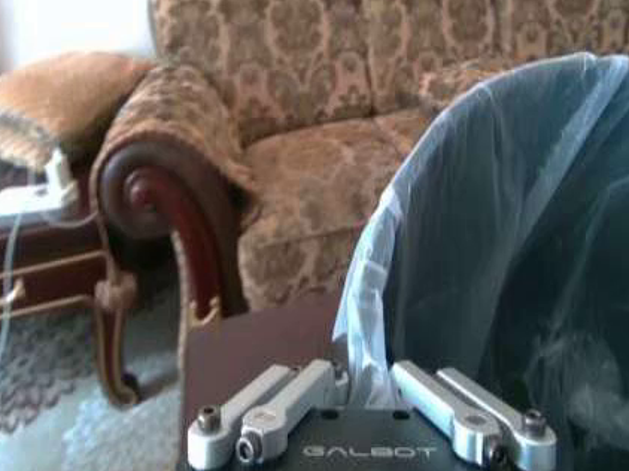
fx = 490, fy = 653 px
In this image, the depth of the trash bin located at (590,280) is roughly 0.31 meters.
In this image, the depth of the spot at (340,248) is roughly 1.29 meters.
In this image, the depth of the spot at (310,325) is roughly 0.86 meters.
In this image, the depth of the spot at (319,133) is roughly 1.69 meters.
